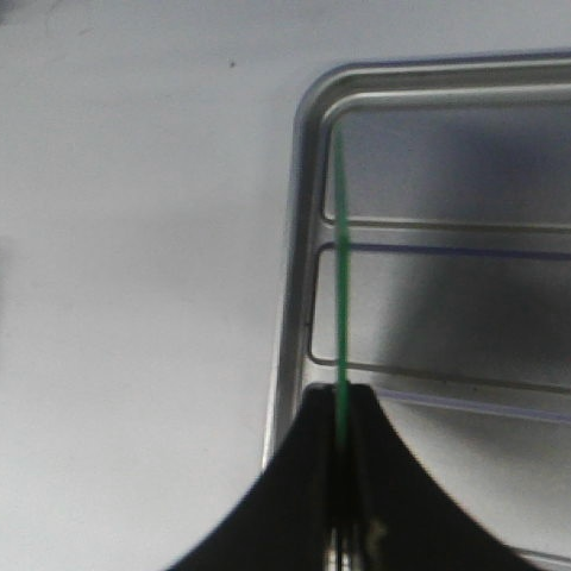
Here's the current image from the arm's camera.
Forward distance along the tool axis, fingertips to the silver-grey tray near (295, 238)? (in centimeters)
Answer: ~8.1 centimeters.
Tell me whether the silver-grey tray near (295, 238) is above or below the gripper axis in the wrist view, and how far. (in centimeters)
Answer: Up 1.5 centimeters.
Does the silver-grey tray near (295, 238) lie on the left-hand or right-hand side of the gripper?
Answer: Left.
